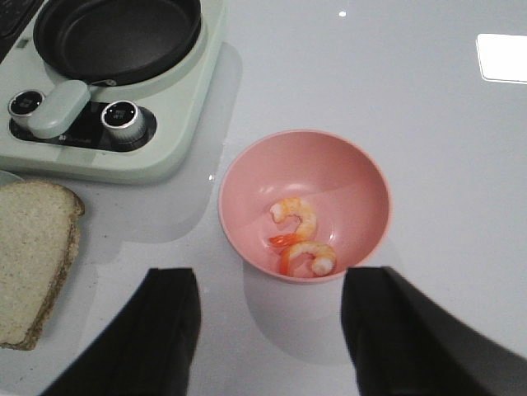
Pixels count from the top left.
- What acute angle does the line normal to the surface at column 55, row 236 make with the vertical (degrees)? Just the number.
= 13
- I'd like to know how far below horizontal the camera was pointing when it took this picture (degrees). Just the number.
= 61
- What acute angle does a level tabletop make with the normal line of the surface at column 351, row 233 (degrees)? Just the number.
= 45
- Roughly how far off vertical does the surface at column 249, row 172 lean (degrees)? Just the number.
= 24
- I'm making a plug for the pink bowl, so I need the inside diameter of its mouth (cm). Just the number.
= 12.5
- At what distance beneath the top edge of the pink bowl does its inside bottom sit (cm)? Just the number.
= 4.9
